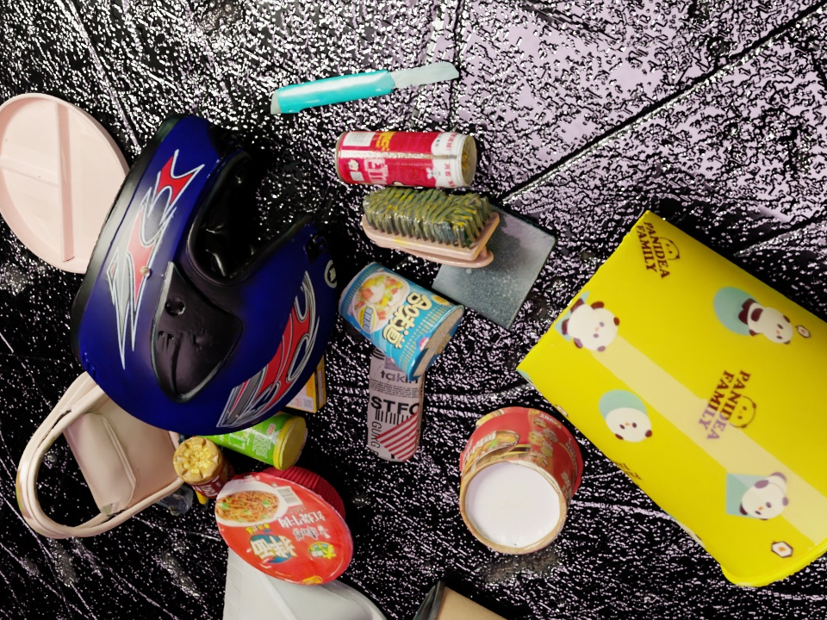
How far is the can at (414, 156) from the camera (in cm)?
78.4
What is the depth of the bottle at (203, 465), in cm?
103.3
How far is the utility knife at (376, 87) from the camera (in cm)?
79.3
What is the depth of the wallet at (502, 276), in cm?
81.6
